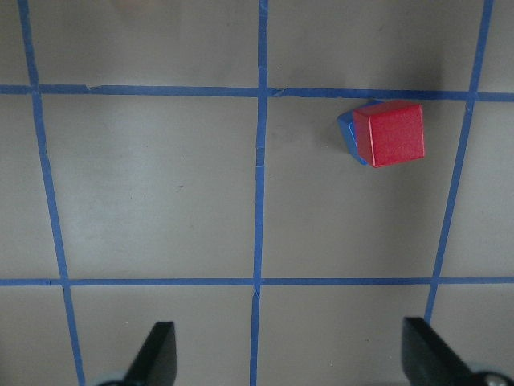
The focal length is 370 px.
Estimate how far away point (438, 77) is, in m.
0.41
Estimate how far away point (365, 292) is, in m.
0.50
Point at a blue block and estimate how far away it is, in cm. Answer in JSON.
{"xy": [345, 120], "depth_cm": 39.7}
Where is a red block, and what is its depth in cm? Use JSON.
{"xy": [389, 126], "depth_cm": 33.0}
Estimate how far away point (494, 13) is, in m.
0.40
